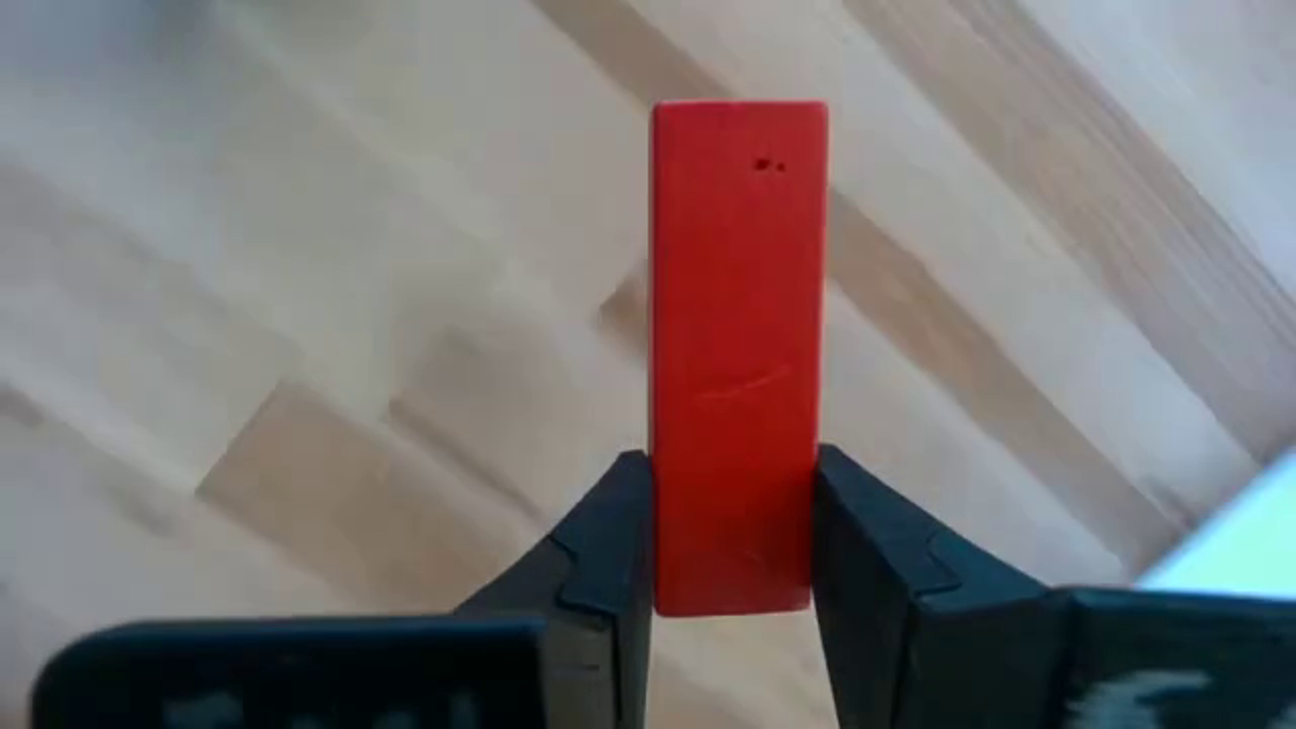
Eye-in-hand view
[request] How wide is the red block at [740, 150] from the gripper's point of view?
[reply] 2.3 centimetres, roughly.
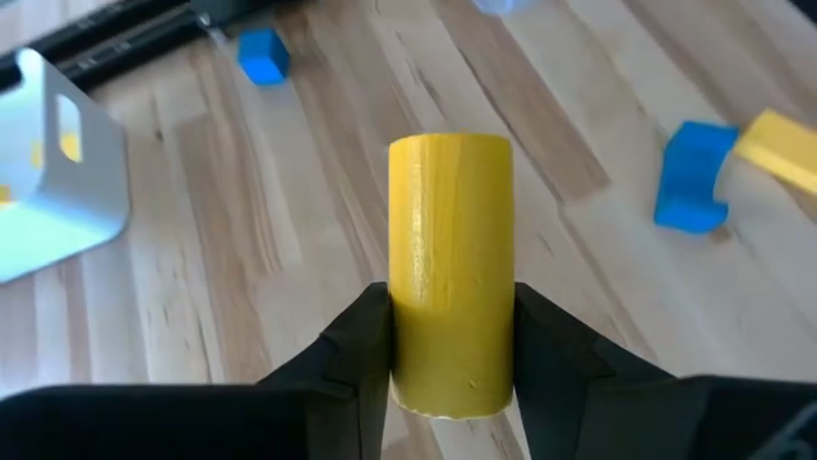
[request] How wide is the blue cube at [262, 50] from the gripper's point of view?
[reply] 4.1 centimetres, roughly.
